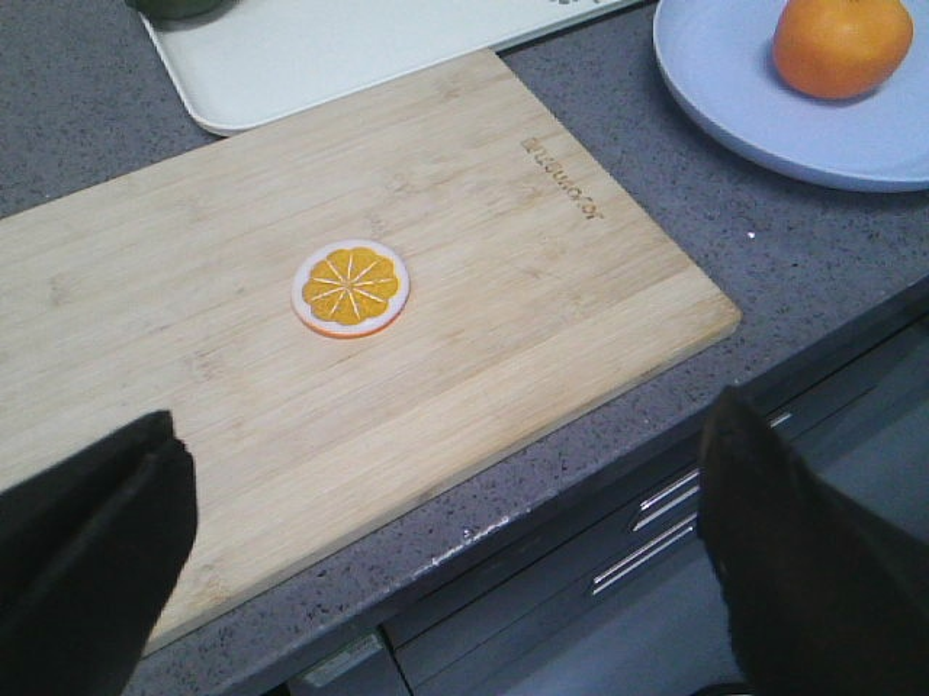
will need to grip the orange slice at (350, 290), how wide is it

56 mm.

